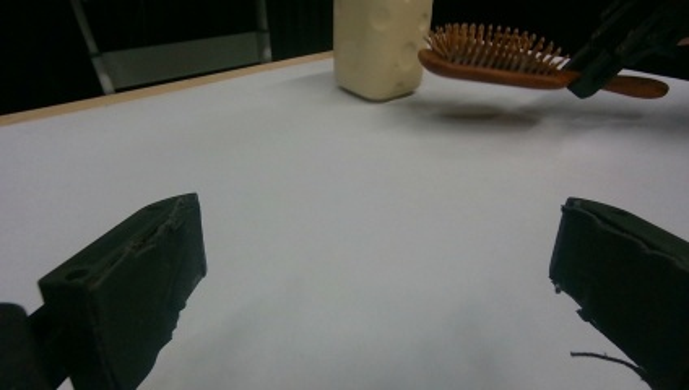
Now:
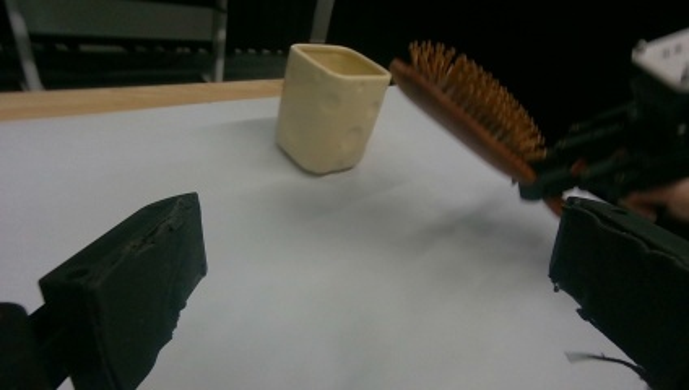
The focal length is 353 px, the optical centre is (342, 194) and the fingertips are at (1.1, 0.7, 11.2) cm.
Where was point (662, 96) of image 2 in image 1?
out of view
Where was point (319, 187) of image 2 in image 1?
[381, 115]
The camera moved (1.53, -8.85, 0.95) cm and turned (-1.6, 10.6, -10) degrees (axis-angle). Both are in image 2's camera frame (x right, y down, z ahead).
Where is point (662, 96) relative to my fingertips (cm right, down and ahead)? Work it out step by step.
Same point in image 1: out of view, so can't triangulate
Estimated depth ≈ 25.0 cm
Right of the camera ≈ 22.9 cm
Down from the camera ≈ -7.0 cm
From the fingertips = (right, down, depth) − fingertips = (22.9, -7.0, 25.0) − (1.1, 0.7, 11.2) = (21.8, -7.7, 13.8) cm
Between the fingers? no
